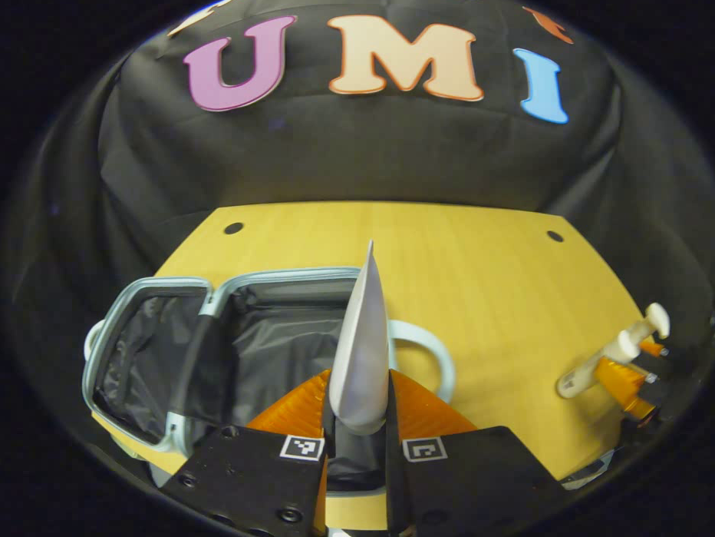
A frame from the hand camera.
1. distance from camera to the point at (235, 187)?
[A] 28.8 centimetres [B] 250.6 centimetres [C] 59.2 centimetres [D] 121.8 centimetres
[C] 59.2 centimetres
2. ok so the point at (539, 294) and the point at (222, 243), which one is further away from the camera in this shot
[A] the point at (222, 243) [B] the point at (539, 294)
[A] the point at (222, 243)
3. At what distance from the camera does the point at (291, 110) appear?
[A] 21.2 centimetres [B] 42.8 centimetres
[B] 42.8 centimetres
